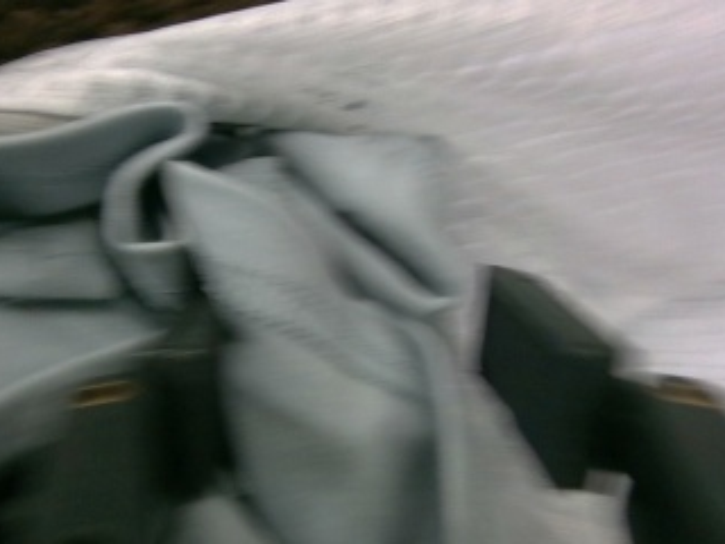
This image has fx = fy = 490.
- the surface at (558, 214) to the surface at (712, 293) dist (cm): 5.0
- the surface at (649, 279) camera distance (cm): 16.0
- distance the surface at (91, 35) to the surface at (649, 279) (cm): 20.1
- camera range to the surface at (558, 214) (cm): 17.4
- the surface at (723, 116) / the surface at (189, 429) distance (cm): 22.7
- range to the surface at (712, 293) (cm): 15.6
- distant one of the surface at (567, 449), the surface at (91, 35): surface at (91, 35)
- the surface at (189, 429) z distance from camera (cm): 6.7
